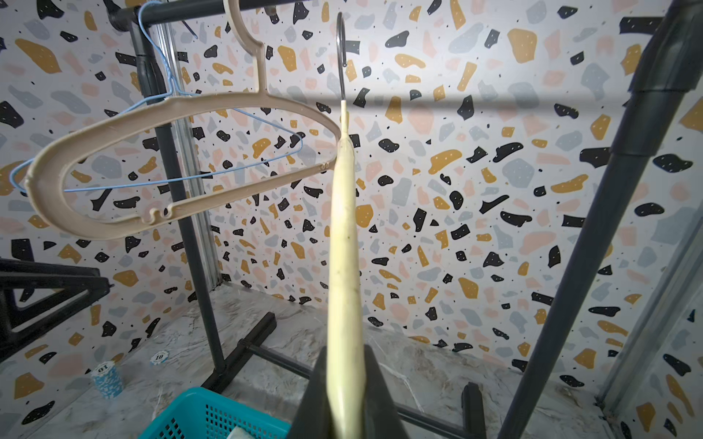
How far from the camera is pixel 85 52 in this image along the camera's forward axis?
1.829 feet

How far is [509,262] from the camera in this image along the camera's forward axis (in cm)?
55.3

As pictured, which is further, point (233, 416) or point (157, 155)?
point (157, 155)

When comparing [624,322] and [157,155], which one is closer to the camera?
[624,322]

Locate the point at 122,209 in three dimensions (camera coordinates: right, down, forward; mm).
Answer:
(-603, -23, 662)

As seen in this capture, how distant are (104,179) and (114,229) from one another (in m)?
0.598

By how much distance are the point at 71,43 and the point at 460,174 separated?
2.919 feet

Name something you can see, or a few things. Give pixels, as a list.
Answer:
- cream plastic hanger (345,227)

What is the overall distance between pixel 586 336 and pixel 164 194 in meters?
1.145

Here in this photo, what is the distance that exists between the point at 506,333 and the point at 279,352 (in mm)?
587

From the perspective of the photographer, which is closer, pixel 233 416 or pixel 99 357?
pixel 233 416

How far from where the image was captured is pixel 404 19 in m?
0.498

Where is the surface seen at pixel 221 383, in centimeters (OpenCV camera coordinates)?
(-28.8, 35.6, 56.7)

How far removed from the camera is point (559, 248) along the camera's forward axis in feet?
1.668

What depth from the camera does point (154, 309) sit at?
30.31 inches

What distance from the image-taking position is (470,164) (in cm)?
52.2

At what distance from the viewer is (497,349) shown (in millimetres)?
629

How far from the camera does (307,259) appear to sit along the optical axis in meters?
0.792
